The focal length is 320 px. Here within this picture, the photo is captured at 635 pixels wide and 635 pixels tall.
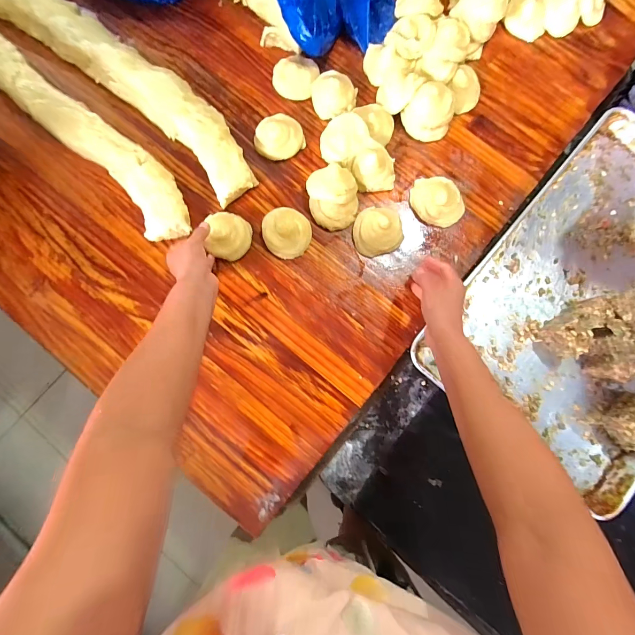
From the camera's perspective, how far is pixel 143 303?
545 mm

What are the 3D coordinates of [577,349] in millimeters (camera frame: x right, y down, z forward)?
(418, 52, 523)

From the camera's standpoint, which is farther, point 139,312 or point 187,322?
point 139,312

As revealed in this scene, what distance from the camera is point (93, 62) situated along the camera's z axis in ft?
1.867

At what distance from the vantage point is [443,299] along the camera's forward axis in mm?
424

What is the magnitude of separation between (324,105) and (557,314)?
0.561 m

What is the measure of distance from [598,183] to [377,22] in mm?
509

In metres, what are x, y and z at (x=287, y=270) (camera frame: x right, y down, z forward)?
(-0.050, -0.079, 0.550)

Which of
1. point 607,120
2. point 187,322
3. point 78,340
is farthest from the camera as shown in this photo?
point 607,120

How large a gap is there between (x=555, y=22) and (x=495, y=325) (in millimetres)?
565

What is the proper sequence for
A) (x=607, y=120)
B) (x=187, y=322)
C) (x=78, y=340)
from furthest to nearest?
1. (x=607, y=120)
2. (x=78, y=340)
3. (x=187, y=322)

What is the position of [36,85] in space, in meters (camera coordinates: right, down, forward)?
(-0.469, -0.387, 0.542)

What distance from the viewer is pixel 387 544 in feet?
1.743

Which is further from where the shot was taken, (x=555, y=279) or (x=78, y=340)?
(x=555, y=279)

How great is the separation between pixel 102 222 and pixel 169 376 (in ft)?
1.273

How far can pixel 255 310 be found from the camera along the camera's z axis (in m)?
0.541

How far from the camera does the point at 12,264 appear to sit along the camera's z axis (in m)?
0.552

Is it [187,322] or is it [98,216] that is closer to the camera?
[187,322]

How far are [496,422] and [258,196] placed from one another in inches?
19.24

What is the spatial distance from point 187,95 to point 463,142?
19.06 inches

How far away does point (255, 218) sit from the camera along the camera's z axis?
1.847 feet

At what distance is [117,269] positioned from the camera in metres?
0.548

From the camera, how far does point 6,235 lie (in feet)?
1.822
